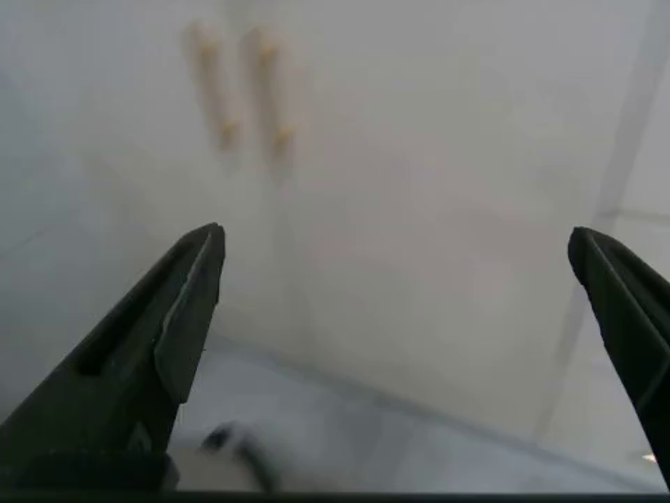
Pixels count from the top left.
**Is the point at (137, 56) further away from the camera than the point at (247, 44)?**
yes

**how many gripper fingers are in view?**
Two gripper fingers are in view, one on each side.

**The point at (321, 234) and the door handles at pixel (268, 92): distance?**
roughly 0.202 m

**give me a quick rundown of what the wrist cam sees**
Two dark gripper fingers come in from the left and right edges, open. Behind them is a blurry pale surface that looks like cabinet doors, with a pair of gold-tipped handles near the top left. Along the bottom there's a greyish area with a small dark blurred object.

**How distant is the point at (585, 401) from the point at (504, 468)?**
roughly 0.200 m

**If I'm looking through this camera, how far away is the point at (585, 401)?**
roughly 0.628 m

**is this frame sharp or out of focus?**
It's out of focus, with the background clearly blurred.

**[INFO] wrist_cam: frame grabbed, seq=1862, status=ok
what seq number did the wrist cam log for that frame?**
The logged seq number is 1862.

